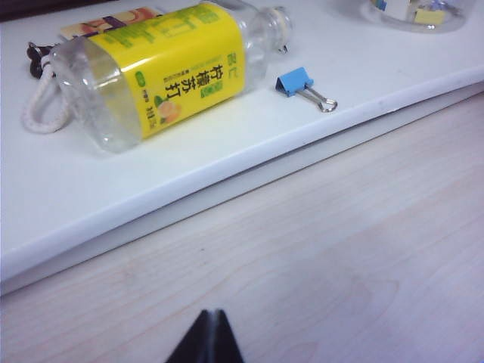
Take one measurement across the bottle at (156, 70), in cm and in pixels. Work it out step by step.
Actual size ≈ 17.0 cm
Edges: (71, 105), (289, 18)
Size in pixels = √((289 − 71)² + (105 − 18)²) = 235 px
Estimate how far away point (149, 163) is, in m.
0.21
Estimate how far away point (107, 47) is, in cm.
18.9
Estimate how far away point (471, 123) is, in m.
0.32
